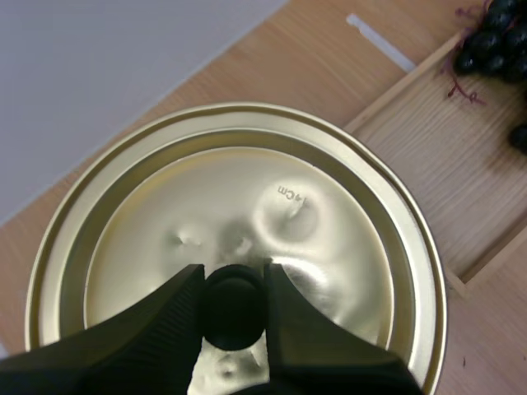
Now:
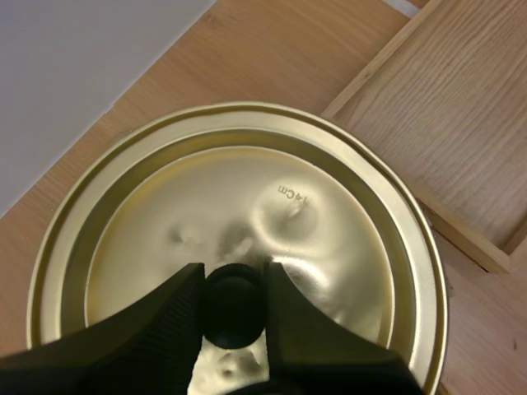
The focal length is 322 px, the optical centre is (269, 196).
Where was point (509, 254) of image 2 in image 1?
[465, 283]
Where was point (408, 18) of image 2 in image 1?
[405, 73]
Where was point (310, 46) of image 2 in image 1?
[319, 86]
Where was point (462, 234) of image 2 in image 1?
hidden
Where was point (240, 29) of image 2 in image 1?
[261, 63]
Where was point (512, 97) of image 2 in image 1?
[483, 151]
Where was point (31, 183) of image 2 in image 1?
[61, 174]
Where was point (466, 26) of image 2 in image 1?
[452, 87]
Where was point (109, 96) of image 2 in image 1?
[140, 107]
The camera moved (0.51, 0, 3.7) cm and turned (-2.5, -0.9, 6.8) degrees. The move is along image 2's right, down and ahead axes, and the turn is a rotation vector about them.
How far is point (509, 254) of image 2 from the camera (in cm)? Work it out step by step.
Same point in image 1: (465, 283)
Lens distortion: small
With the camera's turn undone = (465, 283) rotated by (2.5, 0.9, -6.8) degrees = (478, 245)
Parallax in x = 478 − 509 = -31 px
Pixels from centre = 478 − 269 = 209 px
Depth = (focal length × move right − pixels from centre × move ahead) ÷ parallax = (322 × 0.51 − 209 × 3.7) ÷ (-31) = (164.22 − 773.3) ÷ (-31) = -609.08 ÷ (-31) = 19.6 cm
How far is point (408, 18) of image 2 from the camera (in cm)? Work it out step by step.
Same point in image 1: (405, 73)
Lens distortion: small
With the camera's turn undone = (405, 73) rotated by (2.5, 0.9, -6.8) degrees = (397, 40)
Parallax in y = 40 − 18 = 22 px
Pixels from centre = 40 − 196 = -156 px
Depth = (focal length × move down − pixels from centre × move ahead) ÷ parallax = (322 × 0 − (-156) × 3.7) ÷ 22 = (0 − (-577.2)) ÷ 22 = 577.2 ÷ 22 = 26.2 cm
